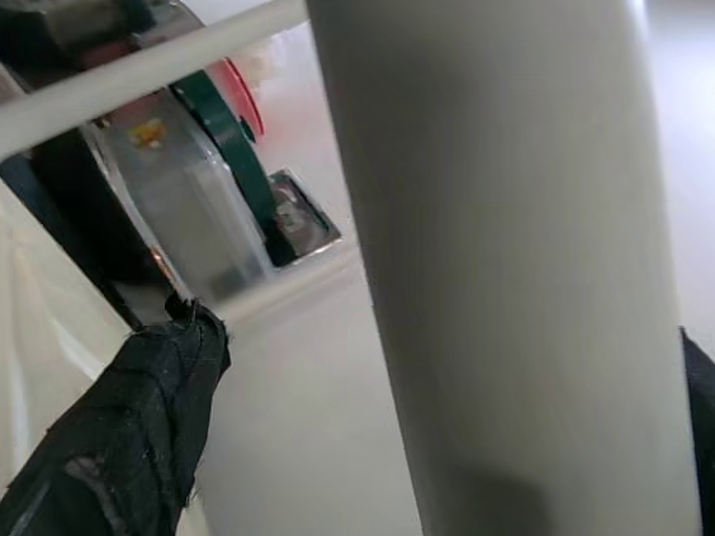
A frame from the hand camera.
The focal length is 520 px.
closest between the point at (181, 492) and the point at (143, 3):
the point at (181, 492)
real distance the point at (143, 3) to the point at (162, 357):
36 inches
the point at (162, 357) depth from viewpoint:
3 inches
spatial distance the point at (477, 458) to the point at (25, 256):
18 inches
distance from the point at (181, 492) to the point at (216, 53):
15 inches
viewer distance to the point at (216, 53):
15 inches
